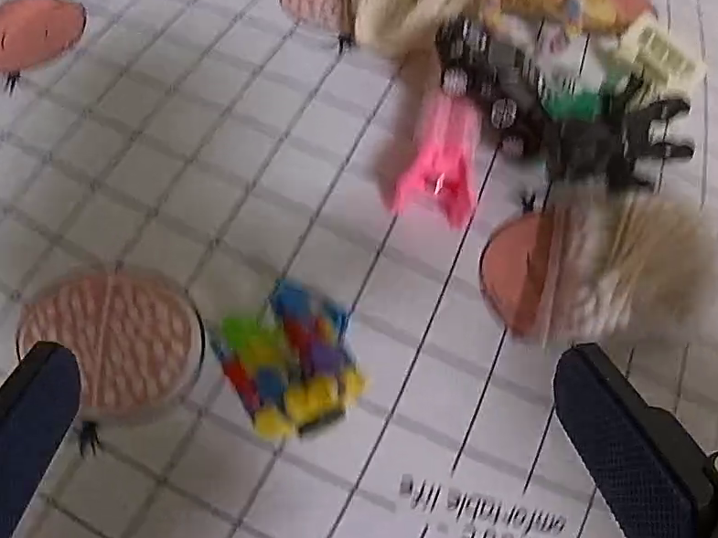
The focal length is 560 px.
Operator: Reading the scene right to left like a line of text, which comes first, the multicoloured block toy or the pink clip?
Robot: The pink clip
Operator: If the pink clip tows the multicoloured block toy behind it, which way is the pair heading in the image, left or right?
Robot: Right
